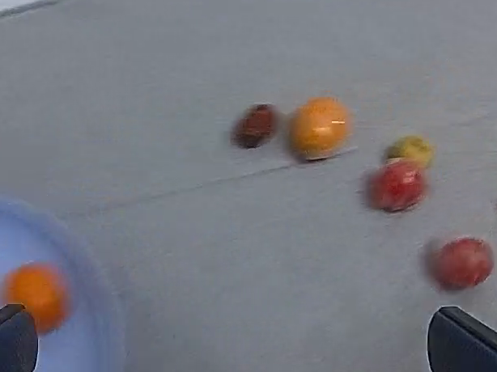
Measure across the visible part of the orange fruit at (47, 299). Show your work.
Real span ≈ 3.8 cm
Edges: (13, 270), (67, 317)
Span in pixels = √((67 - 13)² + (317 - 270)²) = 72 px
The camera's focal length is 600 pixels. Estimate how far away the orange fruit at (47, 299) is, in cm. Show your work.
Distance = focal length × real span / span in pixels = 600 × 3.8 / 72 = 31.7 cm
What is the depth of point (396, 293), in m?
0.336
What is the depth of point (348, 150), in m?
0.400
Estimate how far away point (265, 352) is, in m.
0.315
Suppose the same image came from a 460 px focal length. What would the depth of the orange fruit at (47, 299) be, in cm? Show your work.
Distance = focal length × real span / span in pixels = 460 × 3.8 / 72 = 24.3 cm
